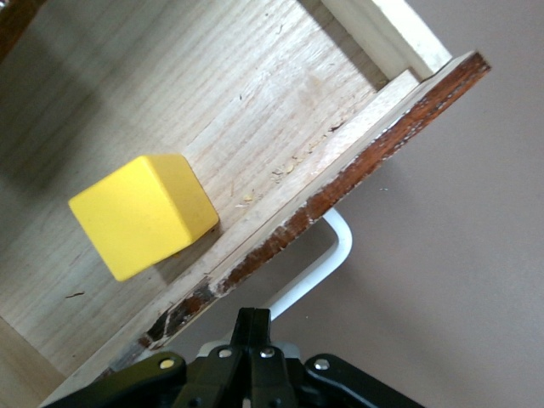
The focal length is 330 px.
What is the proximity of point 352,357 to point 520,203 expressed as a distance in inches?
8.54

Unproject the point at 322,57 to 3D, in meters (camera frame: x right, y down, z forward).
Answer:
(0.027, -0.084, 0.183)

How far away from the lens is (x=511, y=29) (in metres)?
0.272

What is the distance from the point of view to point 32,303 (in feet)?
0.781

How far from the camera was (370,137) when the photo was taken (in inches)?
5.24

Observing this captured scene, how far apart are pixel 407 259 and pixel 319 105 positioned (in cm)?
19.5

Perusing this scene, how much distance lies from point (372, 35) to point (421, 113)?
5.3cm

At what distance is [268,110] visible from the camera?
7.58 inches

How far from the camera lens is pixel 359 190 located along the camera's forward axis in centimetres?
31.0

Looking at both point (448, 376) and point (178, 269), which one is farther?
point (448, 376)

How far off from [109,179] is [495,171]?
0.308 metres

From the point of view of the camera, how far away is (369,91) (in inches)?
7.10

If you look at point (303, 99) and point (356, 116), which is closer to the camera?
point (356, 116)

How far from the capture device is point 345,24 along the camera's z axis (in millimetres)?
171

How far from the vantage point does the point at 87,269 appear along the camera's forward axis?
22.9 centimetres

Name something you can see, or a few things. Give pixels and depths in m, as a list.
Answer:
- handle [327, 259]: 0.218 m
- yellow block [144, 214]: 0.162 m

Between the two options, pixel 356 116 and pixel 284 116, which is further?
pixel 284 116

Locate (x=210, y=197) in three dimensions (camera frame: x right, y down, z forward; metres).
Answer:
(-0.040, -0.006, 0.207)
